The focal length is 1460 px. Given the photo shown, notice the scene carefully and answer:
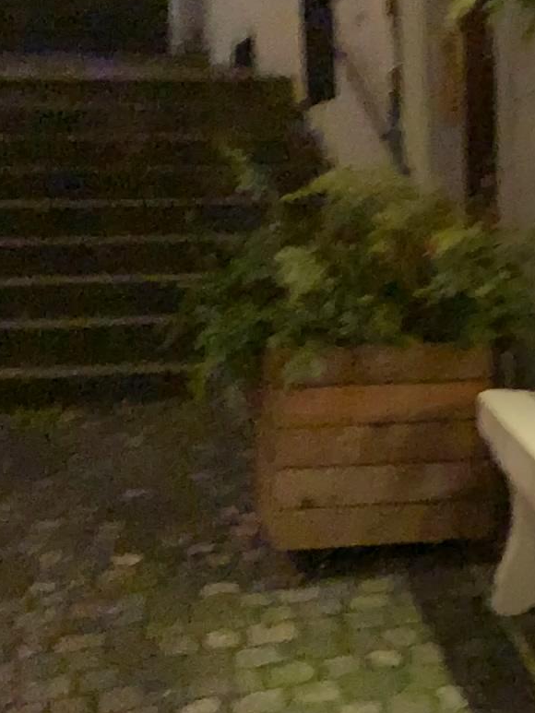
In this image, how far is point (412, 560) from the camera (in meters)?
3.47

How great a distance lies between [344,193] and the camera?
349 centimetres

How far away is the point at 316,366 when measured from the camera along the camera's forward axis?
3.35 meters

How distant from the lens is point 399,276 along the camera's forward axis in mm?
3392

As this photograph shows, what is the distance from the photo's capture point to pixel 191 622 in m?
3.22

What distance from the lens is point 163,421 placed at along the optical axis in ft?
16.0
